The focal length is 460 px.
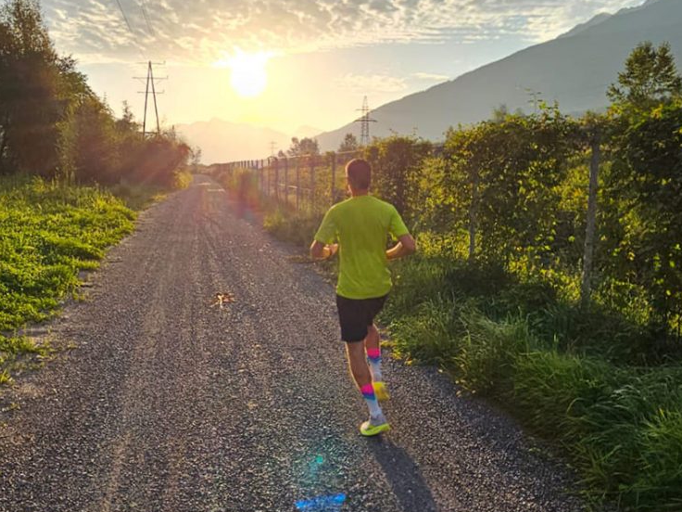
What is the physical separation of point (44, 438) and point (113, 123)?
33.2 metres

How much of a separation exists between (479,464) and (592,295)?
252 centimetres

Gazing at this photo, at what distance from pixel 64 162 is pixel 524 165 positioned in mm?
21914

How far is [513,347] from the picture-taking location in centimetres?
419

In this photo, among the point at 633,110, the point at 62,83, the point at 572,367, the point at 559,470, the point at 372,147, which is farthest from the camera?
the point at 62,83

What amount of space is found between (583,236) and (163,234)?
10423 millimetres

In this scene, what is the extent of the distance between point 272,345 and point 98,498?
2650 millimetres

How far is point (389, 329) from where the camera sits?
5.60 m

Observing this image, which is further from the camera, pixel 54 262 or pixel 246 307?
pixel 54 262

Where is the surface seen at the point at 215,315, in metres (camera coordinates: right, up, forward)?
(-1.68, -0.80, 5.98)

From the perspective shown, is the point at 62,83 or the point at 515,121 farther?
the point at 62,83

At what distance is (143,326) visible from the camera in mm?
5508

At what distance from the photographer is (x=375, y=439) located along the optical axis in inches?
132

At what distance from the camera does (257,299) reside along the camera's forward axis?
6.78 metres

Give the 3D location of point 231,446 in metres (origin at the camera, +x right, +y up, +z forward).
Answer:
(-0.77, -1.33, 3.14)

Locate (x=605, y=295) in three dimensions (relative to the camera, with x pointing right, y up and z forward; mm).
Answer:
(2444, -371, 4589)

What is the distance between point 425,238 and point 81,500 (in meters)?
6.31

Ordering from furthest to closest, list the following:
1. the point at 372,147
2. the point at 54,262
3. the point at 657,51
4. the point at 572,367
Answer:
the point at 657,51
the point at 372,147
the point at 54,262
the point at 572,367

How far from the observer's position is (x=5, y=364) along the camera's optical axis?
417 centimetres

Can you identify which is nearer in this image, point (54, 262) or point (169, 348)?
point (169, 348)

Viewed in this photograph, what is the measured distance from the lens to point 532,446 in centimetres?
330

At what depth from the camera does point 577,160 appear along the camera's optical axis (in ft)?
17.0

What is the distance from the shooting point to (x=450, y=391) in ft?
13.5
